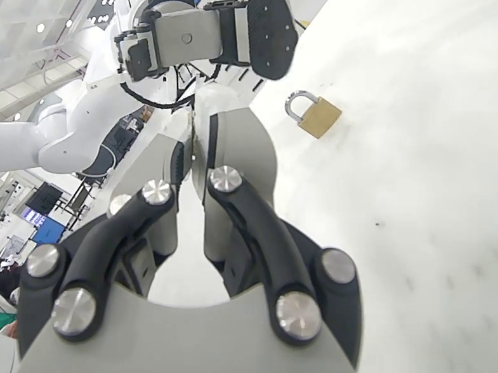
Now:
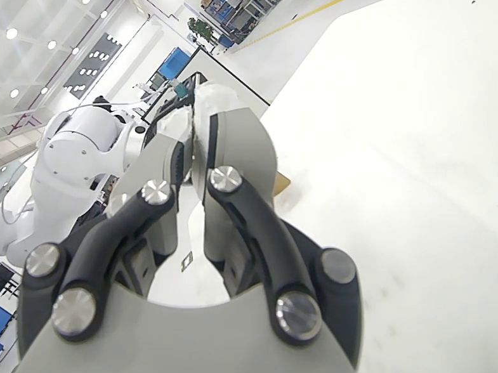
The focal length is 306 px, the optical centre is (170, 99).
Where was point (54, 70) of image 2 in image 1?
[76, 1]
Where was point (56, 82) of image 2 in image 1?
[79, 13]
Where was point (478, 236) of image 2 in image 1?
out of view
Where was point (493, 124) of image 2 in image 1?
out of view
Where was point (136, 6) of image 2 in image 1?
out of view
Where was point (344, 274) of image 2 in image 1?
on the gripper
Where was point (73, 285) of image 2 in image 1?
on the gripper
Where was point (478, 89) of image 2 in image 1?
out of view
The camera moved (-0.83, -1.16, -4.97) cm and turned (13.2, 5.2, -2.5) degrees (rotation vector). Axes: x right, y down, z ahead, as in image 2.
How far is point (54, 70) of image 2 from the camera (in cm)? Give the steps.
Same point in image 1: (76, 1)
Lens distortion: small
Without the rotation = (76, 1) rotated by (-13.2, -5.2, 2.5) degrees = (53, 68)
Shift in y = 68 − 70 = -2 px, too small to triangulate
Depth by eye ≈ 671.0 cm
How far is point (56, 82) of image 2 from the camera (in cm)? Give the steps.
Same point in image 1: (79, 13)
Lens distortion: small
Without the rotation = (79, 13) rotated by (-13.2, -5.2, 2.5) degrees = (54, 80)
Shift in x = 54 − 56 = -2 px, too small to triangulate
Depth by eye ≈ 672.5 cm
